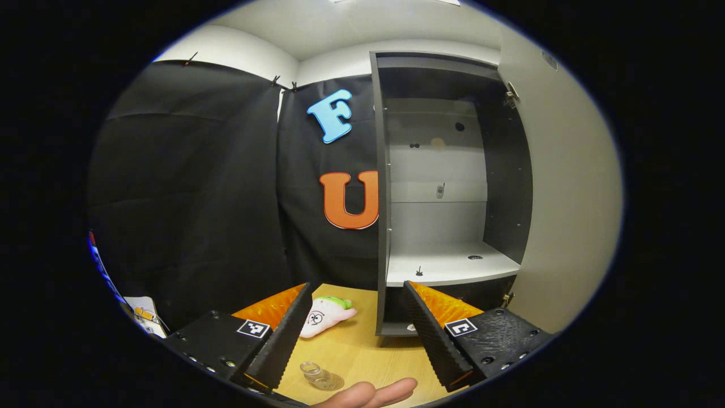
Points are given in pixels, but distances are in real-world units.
What distance is there between the spot at pixel <416, 146> and the spot at pixel <282, 156>?
66.2 cm
How far off is the spot at pixel <401, 147> from whoever took this picture?
54.5 cm
Give me the range from the camera to the spot at pixel <365, 292>.
75.3 cm
What's the distance to the spot at pixel <282, 156> from the camera position?
83.8 cm
If I'm looking through this camera, how far away is the spot at pixel <362, 79>?
76.9 cm
What depth does the camera see the spot at pixel <297, 104> at?
83.8 cm
What distance is the spot at pixel <416, 146> from the camera at?
53.5 cm
